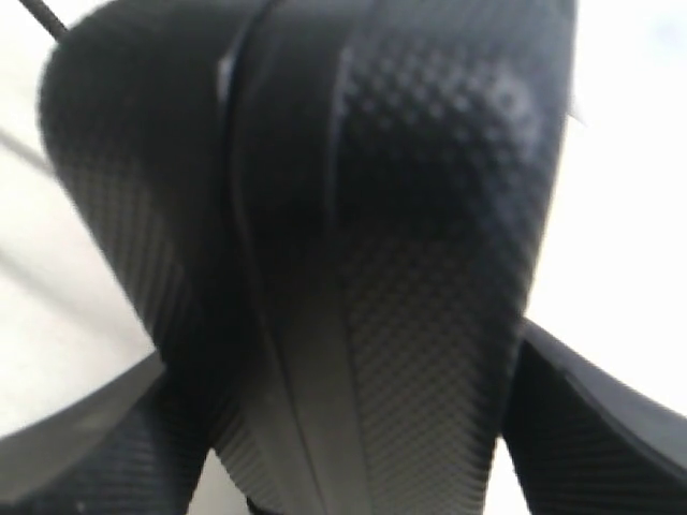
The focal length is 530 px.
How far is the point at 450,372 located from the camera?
0.07 m

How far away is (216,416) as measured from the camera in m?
0.09

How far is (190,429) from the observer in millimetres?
101

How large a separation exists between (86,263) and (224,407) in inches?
6.54

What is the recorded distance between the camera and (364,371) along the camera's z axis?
7.4 centimetres

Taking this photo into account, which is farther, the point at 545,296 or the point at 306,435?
the point at 545,296

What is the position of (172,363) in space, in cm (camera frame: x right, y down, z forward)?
(-2.8, 2.1, 8.7)

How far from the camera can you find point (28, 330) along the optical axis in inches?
8.02

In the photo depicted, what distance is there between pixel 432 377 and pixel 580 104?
52.5 cm

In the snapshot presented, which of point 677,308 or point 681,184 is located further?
point 681,184

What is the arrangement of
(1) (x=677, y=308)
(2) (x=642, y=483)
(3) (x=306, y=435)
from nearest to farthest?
1. (2) (x=642, y=483)
2. (3) (x=306, y=435)
3. (1) (x=677, y=308)

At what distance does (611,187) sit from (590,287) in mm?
132

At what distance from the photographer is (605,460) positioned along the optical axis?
0.241 feet

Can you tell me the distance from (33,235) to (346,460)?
19.3cm

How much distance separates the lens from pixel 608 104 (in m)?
0.54

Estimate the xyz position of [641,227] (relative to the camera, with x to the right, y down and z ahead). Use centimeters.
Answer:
(24.8, -0.7, 44.4)

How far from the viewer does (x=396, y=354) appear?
0.07 meters

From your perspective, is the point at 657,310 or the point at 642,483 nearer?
the point at 642,483

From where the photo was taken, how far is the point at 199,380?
3.45 inches

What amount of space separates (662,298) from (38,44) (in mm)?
442

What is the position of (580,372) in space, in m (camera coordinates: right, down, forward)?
(0.040, 0.023, 0.091)

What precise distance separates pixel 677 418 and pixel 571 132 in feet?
1.49

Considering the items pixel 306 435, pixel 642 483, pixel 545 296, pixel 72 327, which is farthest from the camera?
pixel 545 296
